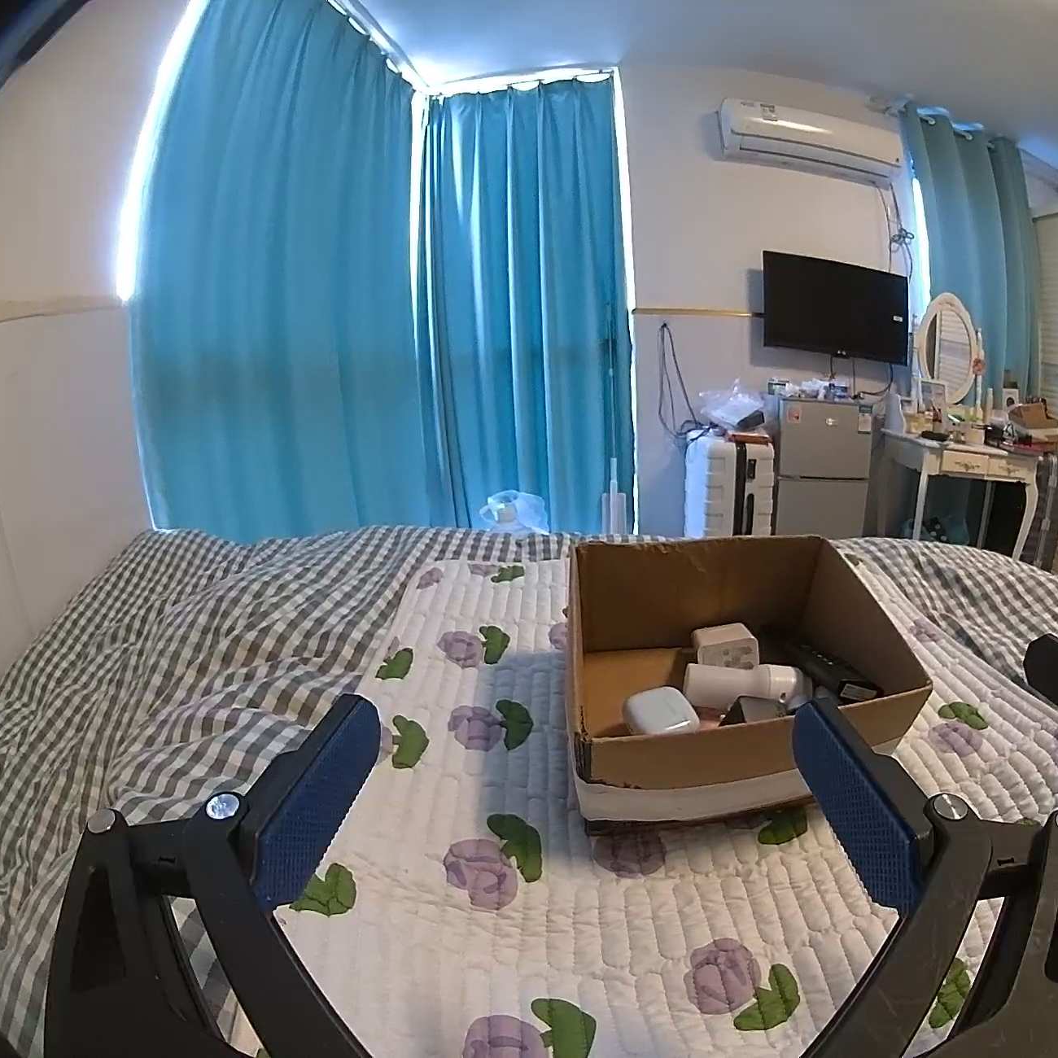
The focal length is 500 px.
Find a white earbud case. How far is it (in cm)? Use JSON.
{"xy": [658, 710], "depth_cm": 32.5}
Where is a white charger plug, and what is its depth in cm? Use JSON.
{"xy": [724, 644], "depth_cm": 36.7}
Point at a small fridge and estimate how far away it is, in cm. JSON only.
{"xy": [824, 468], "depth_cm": 170.0}
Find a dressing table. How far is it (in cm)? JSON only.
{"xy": [969, 464], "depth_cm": 152.8}
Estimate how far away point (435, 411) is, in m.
2.080
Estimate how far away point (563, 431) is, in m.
2.151
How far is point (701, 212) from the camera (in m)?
1.722
